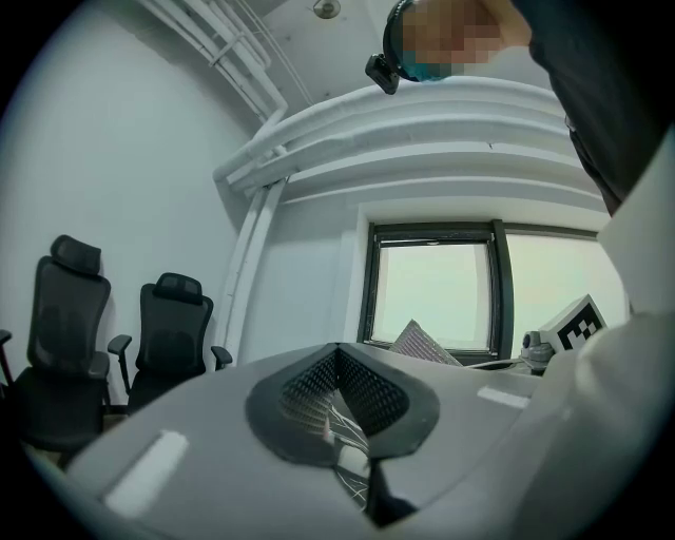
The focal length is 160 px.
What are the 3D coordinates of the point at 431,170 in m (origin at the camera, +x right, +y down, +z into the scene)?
(0.612, -0.623, 0.849)

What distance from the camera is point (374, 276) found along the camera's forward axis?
1109mm

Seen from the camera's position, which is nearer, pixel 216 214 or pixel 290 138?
pixel 290 138

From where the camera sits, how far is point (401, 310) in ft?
3.38

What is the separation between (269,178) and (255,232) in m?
0.43

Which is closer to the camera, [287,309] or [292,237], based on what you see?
[287,309]

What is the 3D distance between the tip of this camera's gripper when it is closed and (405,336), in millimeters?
128

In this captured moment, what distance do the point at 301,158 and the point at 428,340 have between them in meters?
1.11

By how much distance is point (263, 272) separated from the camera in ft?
3.95

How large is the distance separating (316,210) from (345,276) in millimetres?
586

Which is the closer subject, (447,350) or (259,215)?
(447,350)

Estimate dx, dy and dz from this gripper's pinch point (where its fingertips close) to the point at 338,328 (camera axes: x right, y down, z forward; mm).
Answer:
(-5, 275, 693)

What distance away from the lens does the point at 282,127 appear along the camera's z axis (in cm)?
68.9

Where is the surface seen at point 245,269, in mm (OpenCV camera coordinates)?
(-606, 21, 960)

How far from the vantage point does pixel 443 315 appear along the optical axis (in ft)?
2.97

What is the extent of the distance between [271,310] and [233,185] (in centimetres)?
116.9

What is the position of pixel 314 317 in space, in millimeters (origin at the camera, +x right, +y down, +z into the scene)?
(-132, 304, 899)

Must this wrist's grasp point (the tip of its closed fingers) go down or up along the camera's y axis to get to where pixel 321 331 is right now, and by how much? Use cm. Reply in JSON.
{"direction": "down", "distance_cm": 31.8}

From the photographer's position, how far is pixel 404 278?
3.526 feet

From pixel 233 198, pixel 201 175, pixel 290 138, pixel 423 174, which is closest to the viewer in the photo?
pixel 290 138

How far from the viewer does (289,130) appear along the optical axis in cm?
69.3

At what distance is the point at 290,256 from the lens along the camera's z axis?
3.687 ft

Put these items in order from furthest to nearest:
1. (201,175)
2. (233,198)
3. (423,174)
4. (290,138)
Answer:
(233,198) > (201,175) > (423,174) > (290,138)

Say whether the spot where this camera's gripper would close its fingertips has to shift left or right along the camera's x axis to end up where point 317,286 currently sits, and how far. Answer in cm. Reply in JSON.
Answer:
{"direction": "left", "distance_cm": 12.6}

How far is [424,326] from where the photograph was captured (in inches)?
36.94

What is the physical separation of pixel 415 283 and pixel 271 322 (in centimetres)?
103.4

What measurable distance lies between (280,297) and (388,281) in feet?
2.56
